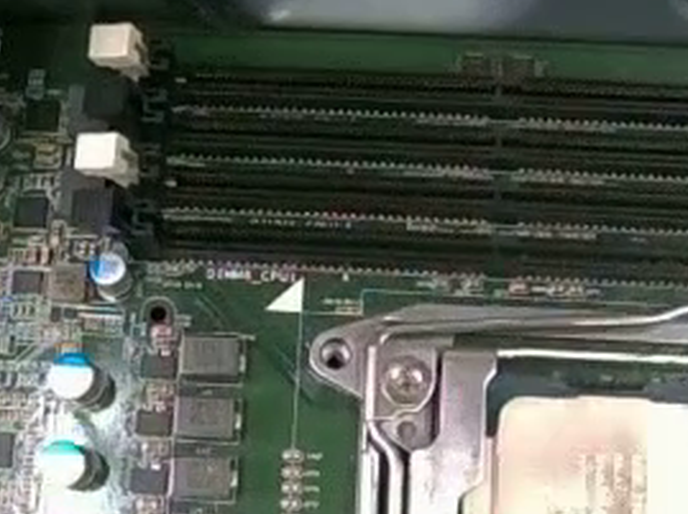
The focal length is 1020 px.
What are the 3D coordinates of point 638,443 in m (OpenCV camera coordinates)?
(0.049, 0.032, 0.169)

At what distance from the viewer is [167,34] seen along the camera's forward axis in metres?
0.199

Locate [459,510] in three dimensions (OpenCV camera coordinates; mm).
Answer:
(19, 43, 168)

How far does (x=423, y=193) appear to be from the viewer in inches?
7.37

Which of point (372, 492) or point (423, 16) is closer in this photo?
point (372, 492)

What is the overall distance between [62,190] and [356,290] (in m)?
0.058

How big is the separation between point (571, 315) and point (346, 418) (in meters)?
0.044

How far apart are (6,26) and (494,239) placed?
0.104m

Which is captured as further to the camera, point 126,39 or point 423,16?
point 423,16

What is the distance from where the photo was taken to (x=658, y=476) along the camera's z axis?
0.167 meters

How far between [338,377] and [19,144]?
76 mm

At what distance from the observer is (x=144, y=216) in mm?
175

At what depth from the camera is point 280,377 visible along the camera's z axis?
180 mm

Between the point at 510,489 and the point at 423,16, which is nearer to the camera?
the point at 510,489

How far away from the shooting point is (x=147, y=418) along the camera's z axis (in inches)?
6.96

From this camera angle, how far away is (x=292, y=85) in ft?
0.632

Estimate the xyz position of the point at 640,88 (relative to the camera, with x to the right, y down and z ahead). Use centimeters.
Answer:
(5.5, -3.1, 19.4)

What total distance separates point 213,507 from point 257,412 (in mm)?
18

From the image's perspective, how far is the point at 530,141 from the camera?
0.189 meters

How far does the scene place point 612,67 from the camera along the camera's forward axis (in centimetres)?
19.7
